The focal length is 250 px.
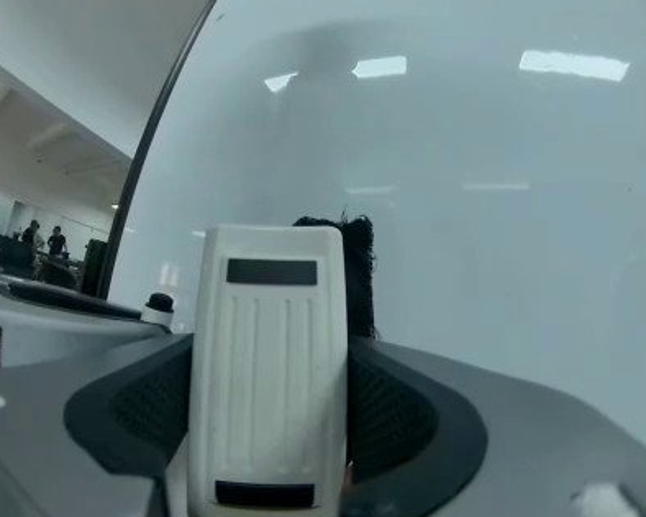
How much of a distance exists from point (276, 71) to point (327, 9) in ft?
0.367

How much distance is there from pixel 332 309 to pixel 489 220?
0.116 m

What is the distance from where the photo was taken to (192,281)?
0.569ft

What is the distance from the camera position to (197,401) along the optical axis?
0.234 feet

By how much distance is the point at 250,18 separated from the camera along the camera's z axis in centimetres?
21.8

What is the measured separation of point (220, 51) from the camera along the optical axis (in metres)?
0.214

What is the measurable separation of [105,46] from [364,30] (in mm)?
2378

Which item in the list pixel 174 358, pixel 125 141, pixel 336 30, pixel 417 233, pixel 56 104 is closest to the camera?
pixel 174 358

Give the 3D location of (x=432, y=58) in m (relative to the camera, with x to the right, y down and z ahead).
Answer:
(0.099, -0.158, 0.162)

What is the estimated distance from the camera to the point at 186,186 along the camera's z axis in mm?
189

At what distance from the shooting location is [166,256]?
0.182m

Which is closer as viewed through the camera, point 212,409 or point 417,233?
point 212,409

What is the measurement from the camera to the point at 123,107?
1.579 metres

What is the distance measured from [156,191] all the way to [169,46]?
255.5 centimetres

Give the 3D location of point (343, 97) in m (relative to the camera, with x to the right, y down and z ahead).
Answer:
(0.021, -0.125, 0.173)

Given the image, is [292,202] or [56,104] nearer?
[292,202]

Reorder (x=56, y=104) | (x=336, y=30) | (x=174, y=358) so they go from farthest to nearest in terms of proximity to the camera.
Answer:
(x=56, y=104) → (x=336, y=30) → (x=174, y=358)

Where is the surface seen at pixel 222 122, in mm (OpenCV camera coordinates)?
(-91, -126, 194)

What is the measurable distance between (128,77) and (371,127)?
2598 mm

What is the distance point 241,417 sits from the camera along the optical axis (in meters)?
0.072

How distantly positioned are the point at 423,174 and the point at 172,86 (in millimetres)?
294

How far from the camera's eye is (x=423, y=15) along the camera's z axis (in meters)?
0.170

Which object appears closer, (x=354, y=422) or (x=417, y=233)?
(x=354, y=422)
